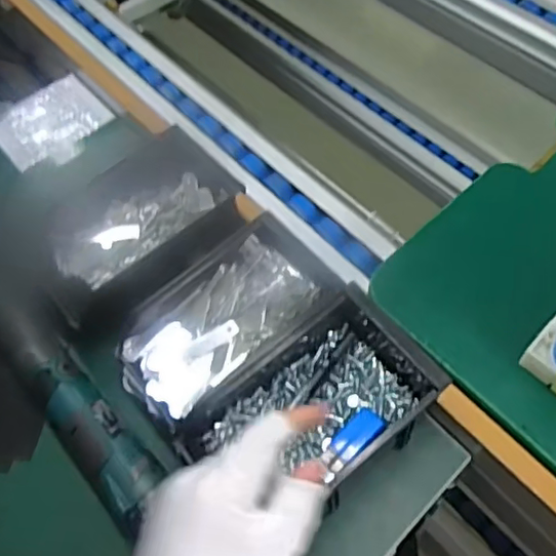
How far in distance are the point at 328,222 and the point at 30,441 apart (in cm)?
30.2

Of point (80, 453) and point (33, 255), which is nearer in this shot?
point (80, 453)

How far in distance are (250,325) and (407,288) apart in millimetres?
133

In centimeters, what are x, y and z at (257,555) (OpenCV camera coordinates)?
(-0.8, 13.3, 32.5)

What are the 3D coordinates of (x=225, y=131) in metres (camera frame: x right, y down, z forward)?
(-0.056, -0.158, 0.649)

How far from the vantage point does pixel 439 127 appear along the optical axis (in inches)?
43.73

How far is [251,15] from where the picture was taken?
4.177 ft

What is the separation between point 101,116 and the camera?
70.4 cm

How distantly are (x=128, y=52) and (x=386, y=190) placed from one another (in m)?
0.672

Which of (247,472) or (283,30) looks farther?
(283,30)

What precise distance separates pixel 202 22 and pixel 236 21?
0.259 feet

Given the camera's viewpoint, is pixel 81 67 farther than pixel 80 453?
Yes

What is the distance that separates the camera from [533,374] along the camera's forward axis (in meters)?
0.458

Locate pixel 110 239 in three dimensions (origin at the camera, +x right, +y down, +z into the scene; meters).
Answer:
(-0.150, -0.037, 0.568)

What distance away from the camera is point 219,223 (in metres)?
0.535

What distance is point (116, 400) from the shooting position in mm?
502

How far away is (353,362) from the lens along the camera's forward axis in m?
0.485

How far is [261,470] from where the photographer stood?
335 mm

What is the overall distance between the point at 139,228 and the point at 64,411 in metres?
0.171

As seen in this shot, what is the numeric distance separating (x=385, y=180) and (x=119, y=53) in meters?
0.676

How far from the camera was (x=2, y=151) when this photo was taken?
2.234 feet

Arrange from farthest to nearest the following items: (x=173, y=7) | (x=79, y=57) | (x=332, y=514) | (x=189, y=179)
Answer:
(x=173, y=7) → (x=79, y=57) → (x=189, y=179) → (x=332, y=514)

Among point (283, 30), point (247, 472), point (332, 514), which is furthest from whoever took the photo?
point (283, 30)
